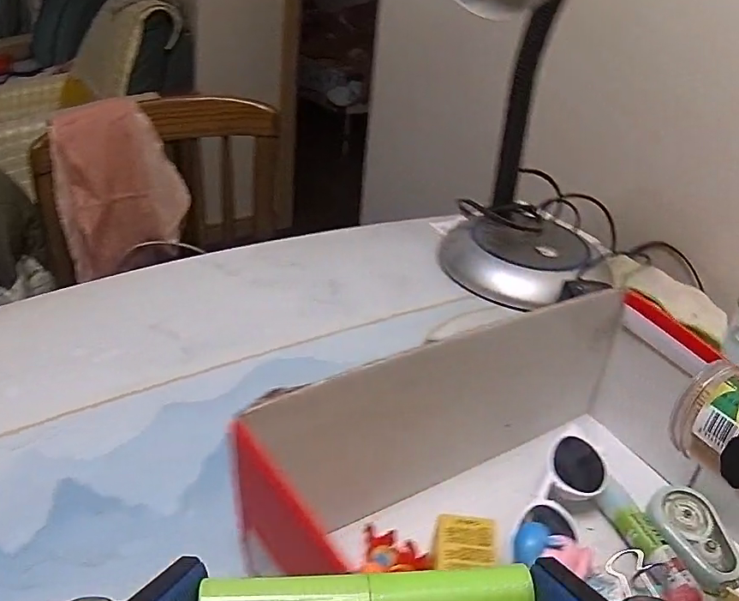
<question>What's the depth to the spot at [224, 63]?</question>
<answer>Roughly 1.974 metres.</answer>
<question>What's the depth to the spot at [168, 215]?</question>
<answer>Roughly 1.126 metres.</answer>
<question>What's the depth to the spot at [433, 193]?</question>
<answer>Roughly 1.096 metres.</answer>
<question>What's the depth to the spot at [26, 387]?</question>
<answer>Roughly 0.434 metres.</answer>
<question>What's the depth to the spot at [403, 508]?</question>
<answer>Roughly 0.363 metres.</answer>
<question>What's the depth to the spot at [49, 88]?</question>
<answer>Roughly 2.178 metres.</answer>
